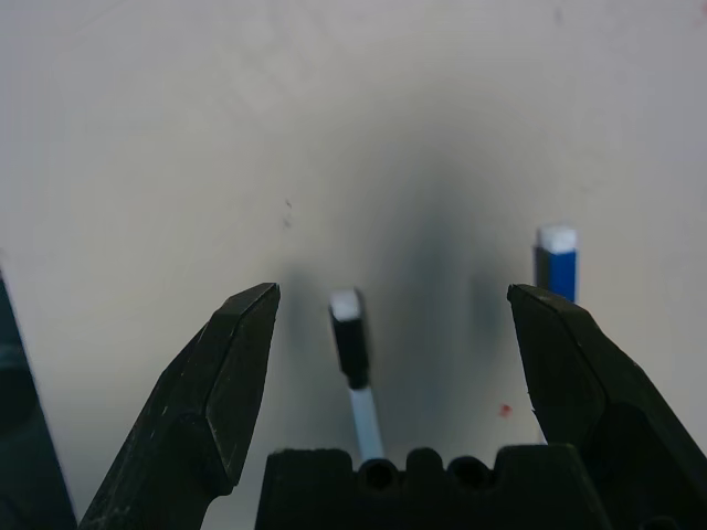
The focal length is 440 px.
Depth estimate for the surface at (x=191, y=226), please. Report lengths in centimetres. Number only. 15.3
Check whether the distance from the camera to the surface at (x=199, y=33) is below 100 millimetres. no
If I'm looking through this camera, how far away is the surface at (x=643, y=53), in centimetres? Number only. 15.2
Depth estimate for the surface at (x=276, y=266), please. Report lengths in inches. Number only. 6.4
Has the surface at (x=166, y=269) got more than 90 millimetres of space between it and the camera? yes
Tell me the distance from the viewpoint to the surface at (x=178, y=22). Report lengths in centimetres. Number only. 13.1
